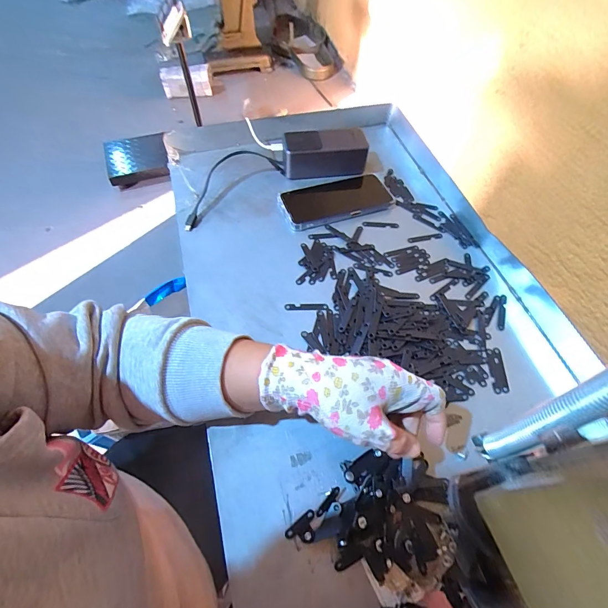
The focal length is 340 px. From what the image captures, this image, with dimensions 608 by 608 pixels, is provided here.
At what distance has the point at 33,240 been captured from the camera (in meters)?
1.588

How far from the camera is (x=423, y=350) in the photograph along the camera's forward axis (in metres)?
0.379

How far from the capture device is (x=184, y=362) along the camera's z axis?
287mm

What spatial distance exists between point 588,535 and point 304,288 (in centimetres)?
36.7

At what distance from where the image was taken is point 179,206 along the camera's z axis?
0.504 meters

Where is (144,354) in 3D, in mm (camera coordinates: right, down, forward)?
(-137, 44, 292)

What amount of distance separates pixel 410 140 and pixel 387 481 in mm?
532

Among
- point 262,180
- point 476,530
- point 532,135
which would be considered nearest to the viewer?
point 476,530

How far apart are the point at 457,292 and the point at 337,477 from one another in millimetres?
267

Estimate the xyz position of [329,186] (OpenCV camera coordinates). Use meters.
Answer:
(0.042, -0.192, 0.556)

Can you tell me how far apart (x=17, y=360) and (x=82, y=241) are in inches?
66.45

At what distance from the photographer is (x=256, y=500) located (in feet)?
0.997

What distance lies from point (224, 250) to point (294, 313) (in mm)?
139

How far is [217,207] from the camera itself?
0.499m

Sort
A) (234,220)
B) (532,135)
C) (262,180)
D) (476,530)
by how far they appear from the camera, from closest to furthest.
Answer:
(476,530), (234,220), (262,180), (532,135)

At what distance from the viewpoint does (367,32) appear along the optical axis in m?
1.934

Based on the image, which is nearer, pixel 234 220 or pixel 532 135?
pixel 234 220

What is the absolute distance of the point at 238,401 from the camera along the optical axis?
11.40 inches

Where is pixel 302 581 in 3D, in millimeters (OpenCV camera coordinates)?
(-2, 224, 274)

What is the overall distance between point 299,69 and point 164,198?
1.455 metres

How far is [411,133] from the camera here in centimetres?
58.6

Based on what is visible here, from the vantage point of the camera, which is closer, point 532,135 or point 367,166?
point 367,166
